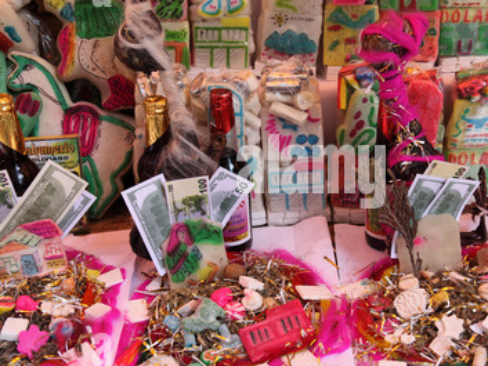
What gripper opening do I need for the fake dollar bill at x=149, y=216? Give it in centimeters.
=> 4.4 cm
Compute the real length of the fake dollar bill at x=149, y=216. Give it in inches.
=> 4.8 in
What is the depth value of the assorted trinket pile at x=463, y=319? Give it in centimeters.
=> 112.9 cm
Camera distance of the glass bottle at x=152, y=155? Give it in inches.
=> 47.6 in
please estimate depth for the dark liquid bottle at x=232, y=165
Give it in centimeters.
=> 124.7 cm
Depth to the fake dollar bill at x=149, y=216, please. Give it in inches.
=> 46.5 in
